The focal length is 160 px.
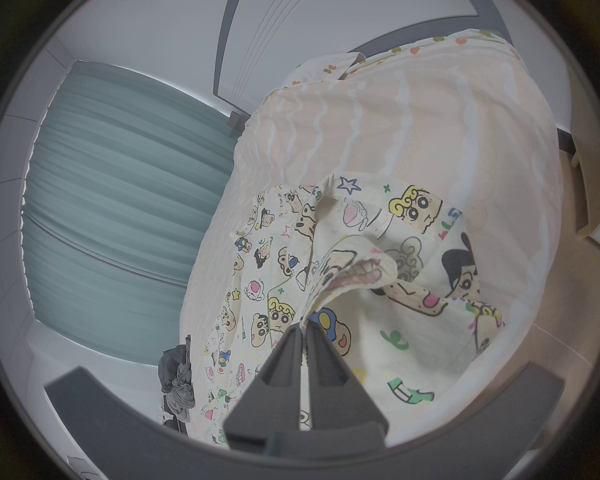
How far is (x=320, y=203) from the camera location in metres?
0.182

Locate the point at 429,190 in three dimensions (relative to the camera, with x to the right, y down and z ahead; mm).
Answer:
(112, -43, 113)

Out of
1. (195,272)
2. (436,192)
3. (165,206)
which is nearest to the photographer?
(436,192)

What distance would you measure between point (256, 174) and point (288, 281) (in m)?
0.410

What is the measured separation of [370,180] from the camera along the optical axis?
0.466ft

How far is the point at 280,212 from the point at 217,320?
1.093 feet

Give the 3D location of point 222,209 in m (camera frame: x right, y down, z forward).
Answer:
(-0.464, -0.186, 0.910)

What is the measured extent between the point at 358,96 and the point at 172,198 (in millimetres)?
1633

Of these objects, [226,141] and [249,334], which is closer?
[249,334]

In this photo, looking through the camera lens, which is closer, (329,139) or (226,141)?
(329,139)

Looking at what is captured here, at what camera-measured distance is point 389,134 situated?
0.513 ft

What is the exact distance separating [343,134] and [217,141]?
1.573m

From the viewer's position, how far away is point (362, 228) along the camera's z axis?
0.155m

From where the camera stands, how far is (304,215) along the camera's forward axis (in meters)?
0.184

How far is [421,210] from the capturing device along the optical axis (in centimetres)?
10.4

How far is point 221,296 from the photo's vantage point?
42.3 centimetres

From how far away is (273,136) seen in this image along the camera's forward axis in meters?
0.345

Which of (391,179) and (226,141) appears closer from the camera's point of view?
(391,179)

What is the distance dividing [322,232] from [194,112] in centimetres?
176.1

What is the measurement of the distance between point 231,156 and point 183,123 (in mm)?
564

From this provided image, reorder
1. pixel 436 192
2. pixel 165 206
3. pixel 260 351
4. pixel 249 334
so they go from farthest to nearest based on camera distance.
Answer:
pixel 165 206 → pixel 249 334 → pixel 260 351 → pixel 436 192

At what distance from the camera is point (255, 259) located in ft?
1.014

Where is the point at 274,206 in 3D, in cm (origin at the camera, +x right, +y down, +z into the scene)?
(-4.9, -6.4, 30.3)
